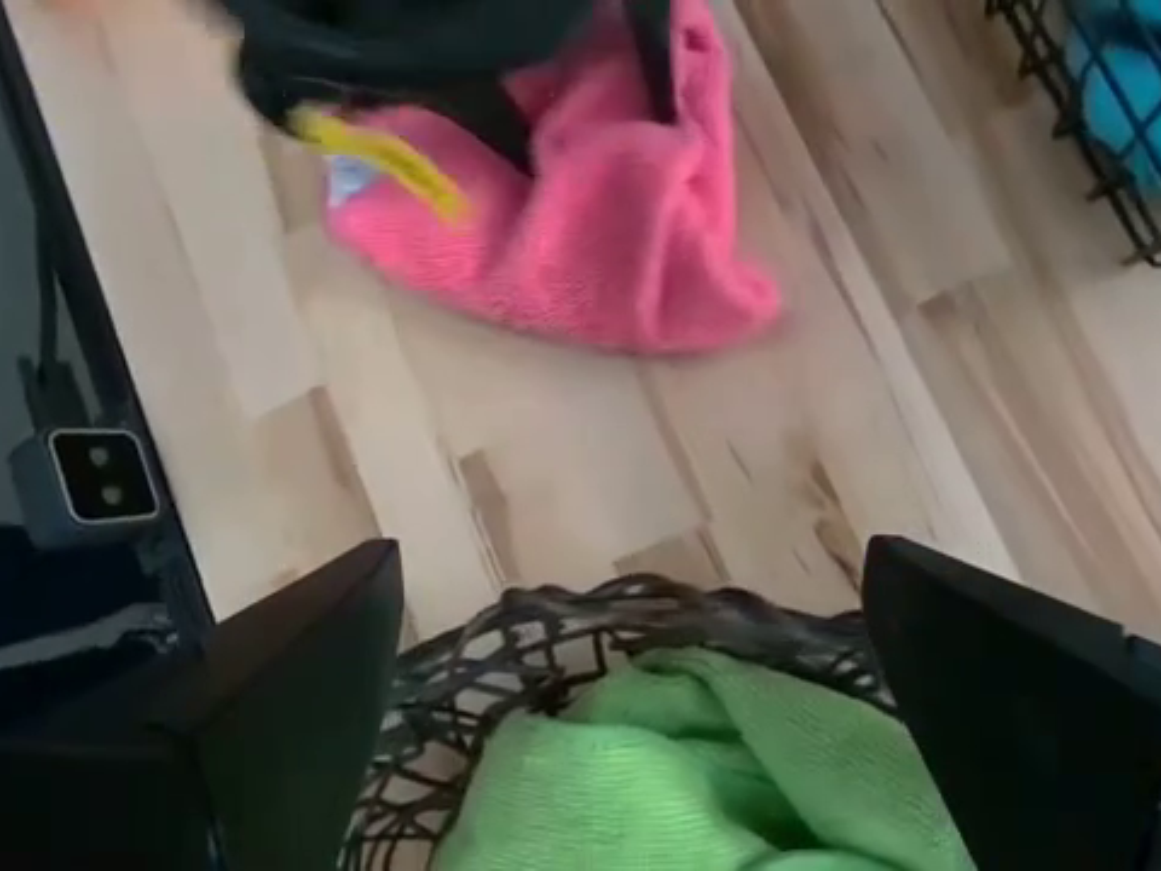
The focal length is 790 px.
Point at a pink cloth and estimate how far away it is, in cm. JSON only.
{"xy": [584, 257], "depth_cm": 29.4}
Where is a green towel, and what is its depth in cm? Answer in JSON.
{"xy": [712, 765], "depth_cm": 23.0}
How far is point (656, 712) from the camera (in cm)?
24.8
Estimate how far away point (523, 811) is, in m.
0.22
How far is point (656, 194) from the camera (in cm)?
27.2
